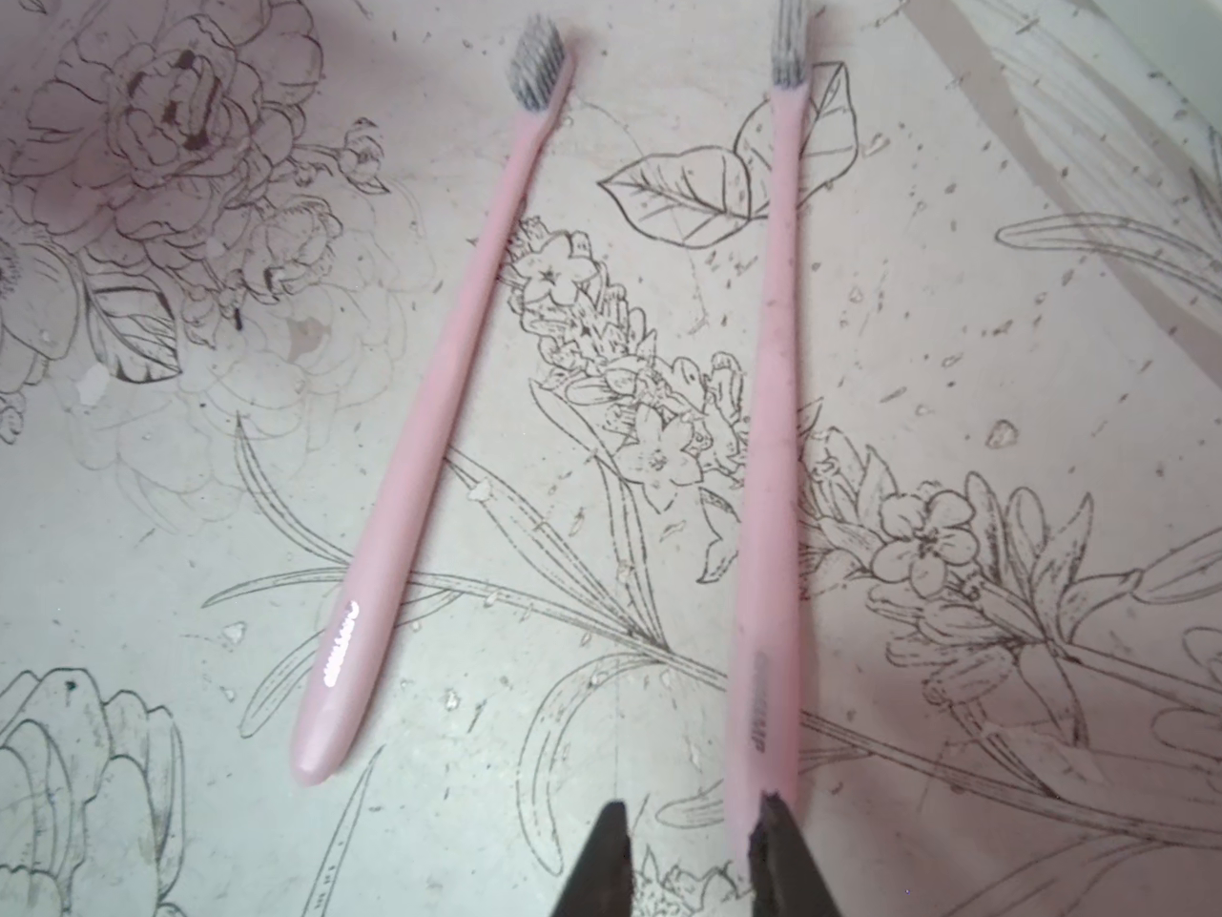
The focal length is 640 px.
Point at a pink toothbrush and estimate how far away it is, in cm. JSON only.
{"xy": [340, 685], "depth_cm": 14.9}
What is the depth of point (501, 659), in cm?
15.2
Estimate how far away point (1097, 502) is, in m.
0.132
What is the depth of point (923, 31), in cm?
15.6
